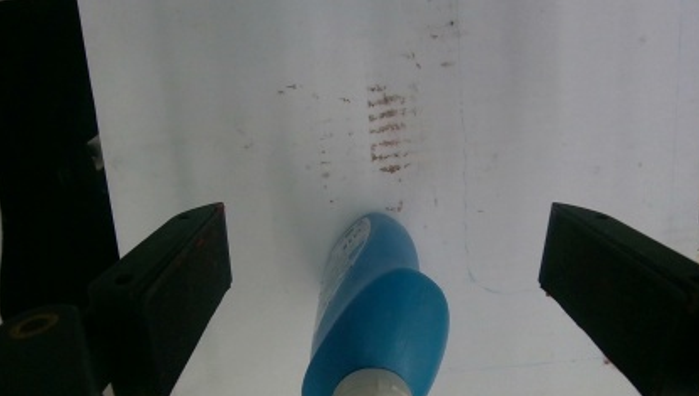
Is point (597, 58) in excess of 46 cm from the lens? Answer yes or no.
No.
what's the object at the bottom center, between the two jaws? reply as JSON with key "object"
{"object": "bottle"}
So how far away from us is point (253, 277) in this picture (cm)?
32.0 cm.
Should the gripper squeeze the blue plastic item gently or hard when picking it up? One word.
Gently
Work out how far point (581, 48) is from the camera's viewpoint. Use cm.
29.5 cm.
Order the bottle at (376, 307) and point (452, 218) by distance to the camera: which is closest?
The bottle at (376, 307).
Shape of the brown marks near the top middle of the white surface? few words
short, roughly parallel streaks
